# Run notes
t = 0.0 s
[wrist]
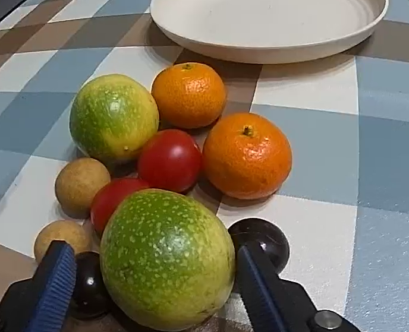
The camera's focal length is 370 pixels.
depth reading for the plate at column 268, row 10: 29 centimeters
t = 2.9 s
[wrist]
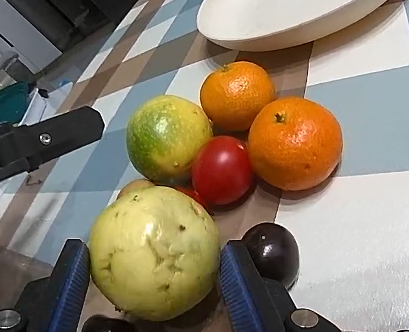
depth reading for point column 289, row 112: 14 centimeters
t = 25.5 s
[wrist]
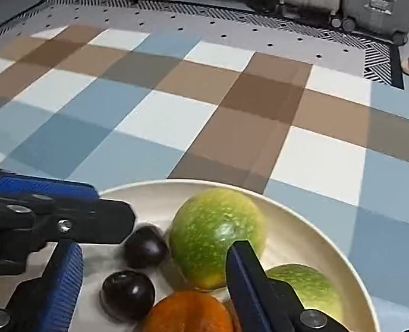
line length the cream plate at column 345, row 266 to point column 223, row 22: 160 centimeters
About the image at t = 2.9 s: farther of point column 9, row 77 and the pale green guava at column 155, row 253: Point column 9, row 77
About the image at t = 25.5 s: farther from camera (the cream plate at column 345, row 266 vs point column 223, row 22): Point column 223, row 22
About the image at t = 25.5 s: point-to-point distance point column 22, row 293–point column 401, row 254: 21 centimeters
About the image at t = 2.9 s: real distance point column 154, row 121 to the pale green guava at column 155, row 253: 9 centimeters
